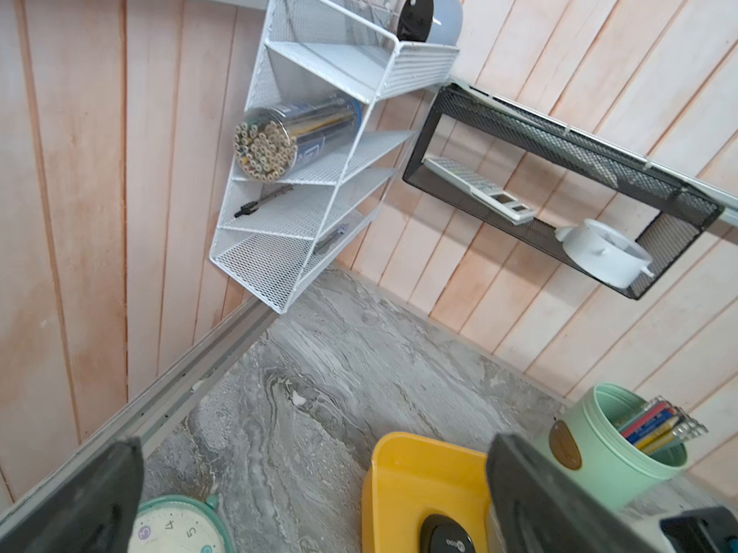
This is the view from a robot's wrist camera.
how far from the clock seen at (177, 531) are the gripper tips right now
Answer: approx. 332 mm
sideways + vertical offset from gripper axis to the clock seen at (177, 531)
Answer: left by 125 mm, down by 282 mm
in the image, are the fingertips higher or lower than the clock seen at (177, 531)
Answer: higher
